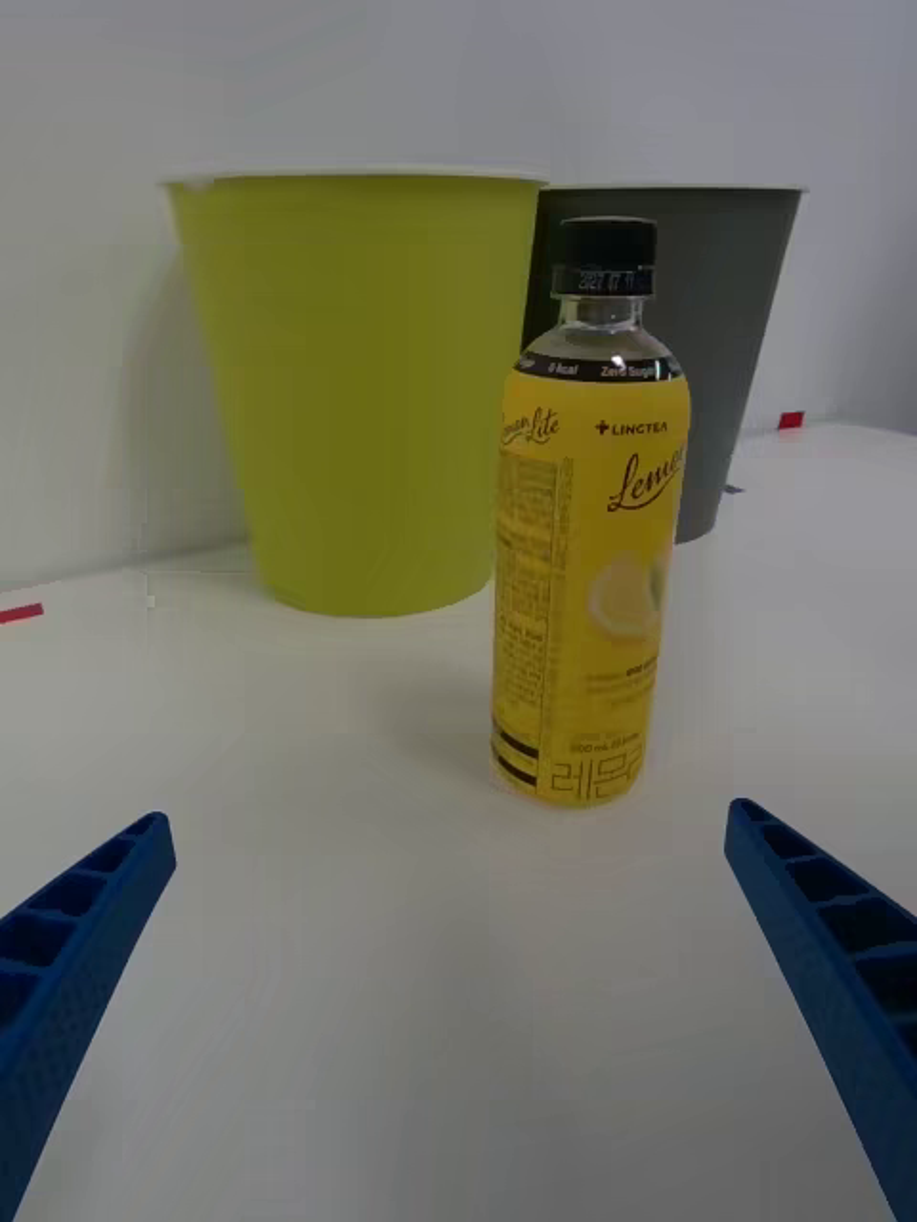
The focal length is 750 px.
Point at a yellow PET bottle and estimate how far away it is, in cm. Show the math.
Pixel: (587, 573)
Endpoints: (569, 806), (610, 218)
Apparent size = √((610 − 569)² + (806 − 218)²) = 589 px
Actual size ≈ 20.3 cm
Distance from the camera = focal length × actual size / apparent size = 750 × 20.3 / 589 = 25.8 cm
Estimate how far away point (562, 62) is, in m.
0.540
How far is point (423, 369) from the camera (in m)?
0.374
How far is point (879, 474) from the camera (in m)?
0.677
